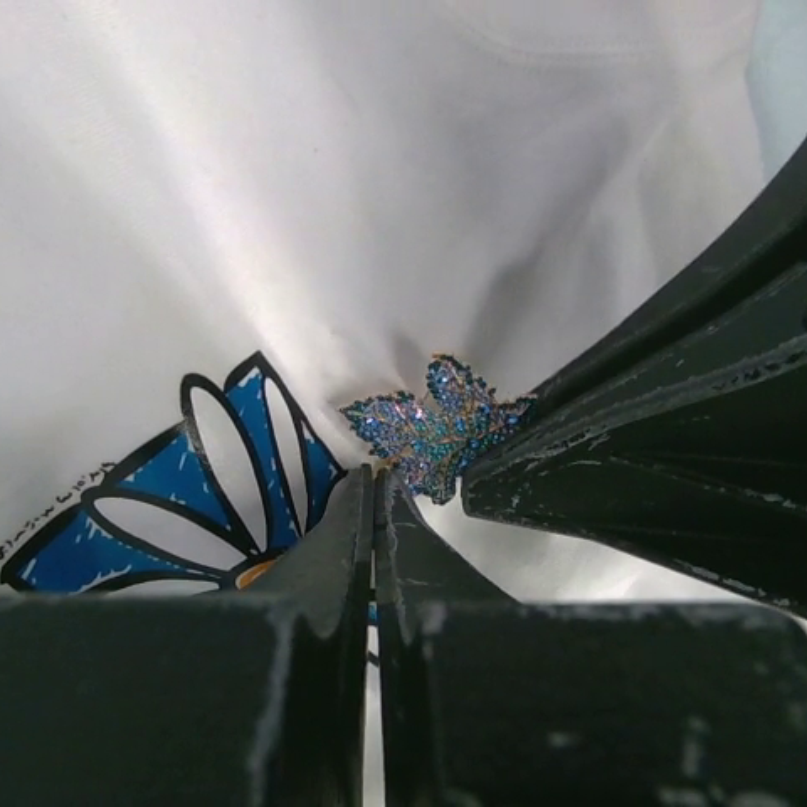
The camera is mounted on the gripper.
Which way should I slide the crop box to centre the garment @ (111, 200), left or right?
Options: right | left

left

If the image were cropped to keep only x >= width / 2, would the part of the garment @ (111, 200) be cut out?
Options: no | yes

yes

